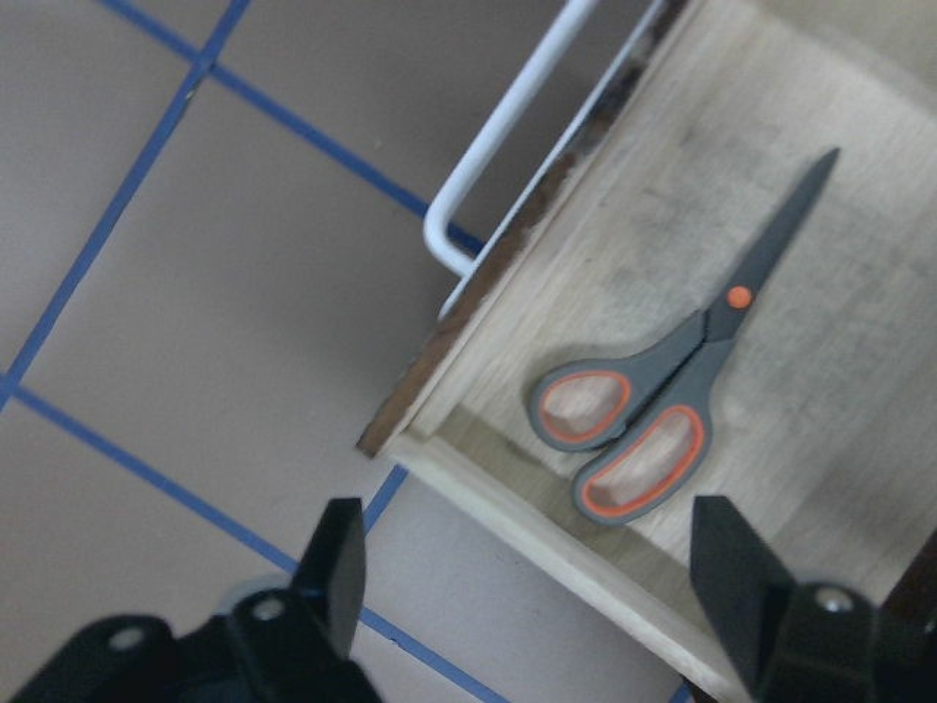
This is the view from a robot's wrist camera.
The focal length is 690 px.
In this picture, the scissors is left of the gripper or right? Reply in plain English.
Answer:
right
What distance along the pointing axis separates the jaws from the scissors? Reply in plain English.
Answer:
The scissors is 5.9 inches ahead.
